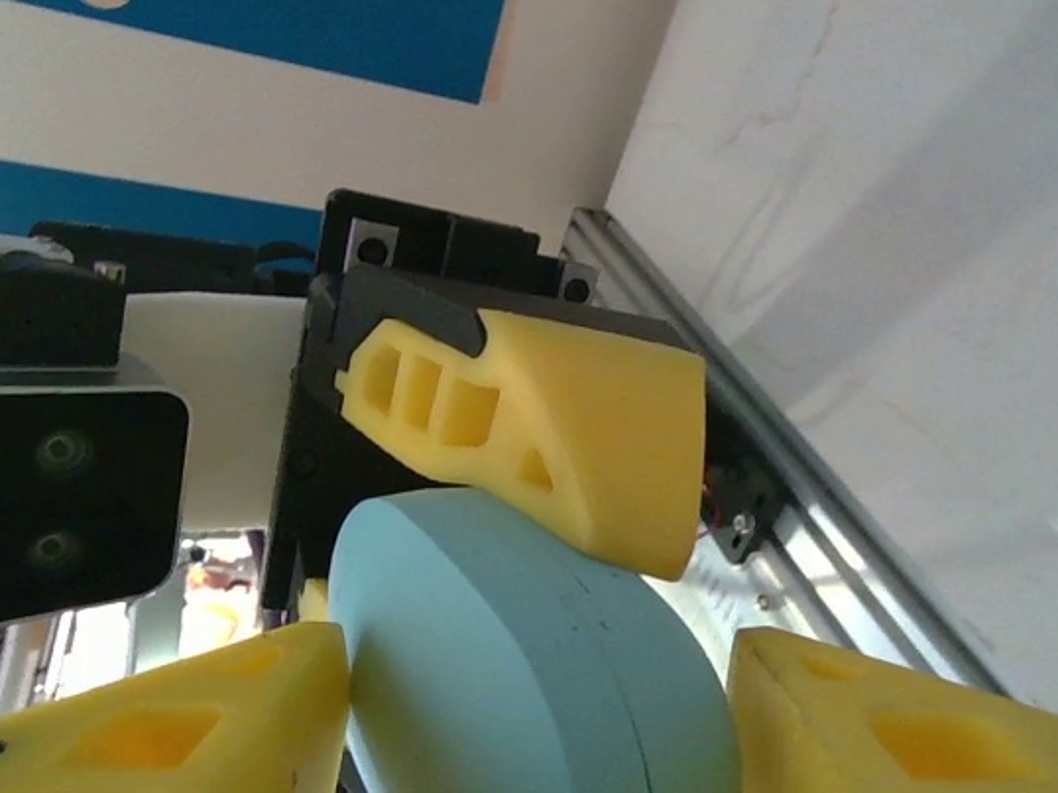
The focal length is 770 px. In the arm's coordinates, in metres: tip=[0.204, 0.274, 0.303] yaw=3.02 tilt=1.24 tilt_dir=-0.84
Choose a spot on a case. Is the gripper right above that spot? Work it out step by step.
Case: pixel (514, 697)
Where the gripper would land: (540, 659)
Offset right in the picture ≈ 0.017 m (measured in the arm's xy plane; from this camera angle, the point appears left of the landing spot)
Offset up in the picture ≈ -0.001 m
Picture right, in the arm's axes = (cos(yaw), sin(yaw)) = (cos(3.02), sin(3.02)) = (-0.993, 0.121)
Picture up, in the arm's axes = (-sin(yaw), cos(yaw)) = (-0.121, -0.993)
Move = offset right × picture right + offset up × picture up = 0.017 × (-0.993, 0.121) + (-0.001) × (-0.121, -0.993) = (-0.017, 0.003) m
Goal = tip + move = (0.204, 0.274) + (-0.017, 0.003) = (0.187, 0.277) m
Distance to move = √((-0.017)² + 0.003²) = 0.017 m
Lined up (within 0.02 m)? 0.017 < 0.02, so yes
